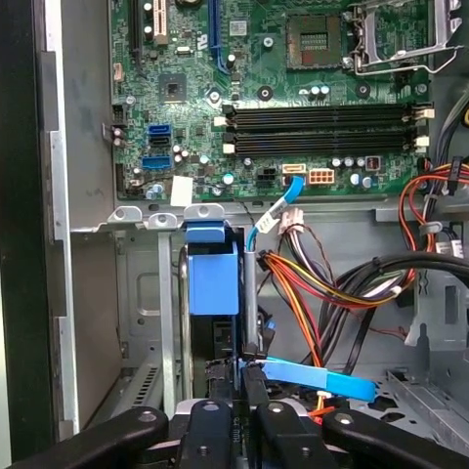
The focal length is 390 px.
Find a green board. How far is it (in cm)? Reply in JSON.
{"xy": [249, 21], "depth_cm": 30.2}
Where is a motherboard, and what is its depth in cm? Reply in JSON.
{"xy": [240, 97], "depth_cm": 30.3}
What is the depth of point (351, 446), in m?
0.098
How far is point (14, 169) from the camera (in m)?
0.154
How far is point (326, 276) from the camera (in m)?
0.283
